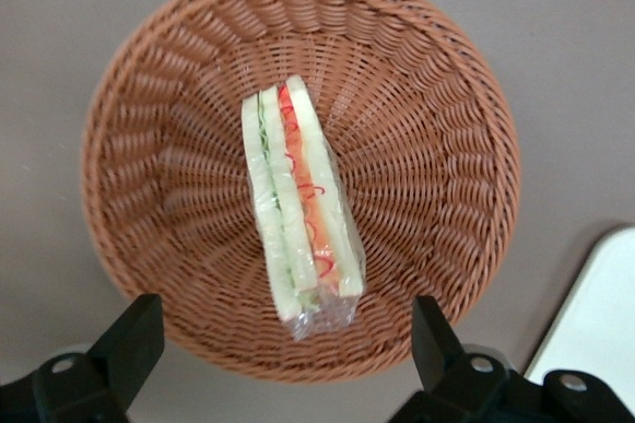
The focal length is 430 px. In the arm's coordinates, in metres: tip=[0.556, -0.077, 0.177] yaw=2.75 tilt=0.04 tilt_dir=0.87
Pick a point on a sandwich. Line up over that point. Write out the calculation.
Sandwich: pixel (298, 213)
Spot straight below the gripper: (300, 239)
Error right in the image ≈ -0.001 m
Error up in the image ≈ 0.010 m
Image right, in the arm's axes = (cos(yaw), sin(yaw)) = (cos(2.75), sin(2.75)) = (-0.924, 0.382)
Image up, in the arm's axes = (-sin(yaw), cos(yaw)) = (-0.382, -0.924)
Move = error right × image right + error up × image up = -0.001 × (-0.924, 0.382) + 0.010 × (-0.382, -0.924) = (-0.003, -0.010) m
Target = tip + move = (0.556, -0.077) + (-0.003, -0.010) = (0.553, -0.087) m
Length of the move = √((-0.003)² + (-0.010)²) = 0.010 m
Already lined up (within 0.02 m)? 0.010 < 0.02, so yes
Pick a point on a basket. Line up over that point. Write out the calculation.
Basket: pixel (428, 117)
Spot straight below the gripper: (300, 239)
Error right in the image ≈ 0.091 m
Error up in the image ≈ 0.055 m
Image right, in the arm's axes = (cos(yaw), sin(yaw)) = (cos(2.75), sin(2.75)) = (-0.924, 0.382)
Image up, in the arm's axes = (-sin(yaw), cos(yaw)) = (-0.382, -0.924)
Move = error right × image right + error up × image up = 0.091 × (-0.924, 0.382) + 0.055 × (-0.382, -0.924) = (-0.105, -0.016) m
Target = tip + move = (0.556, -0.077) + (-0.105, -0.016) = (0.451, -0.093) m
Length of the move = √((-0.105)² + (-0.016)²) = 0.106 m
Already lined up (within 0.02 m)? 0.106 ≥ 0.02, so no
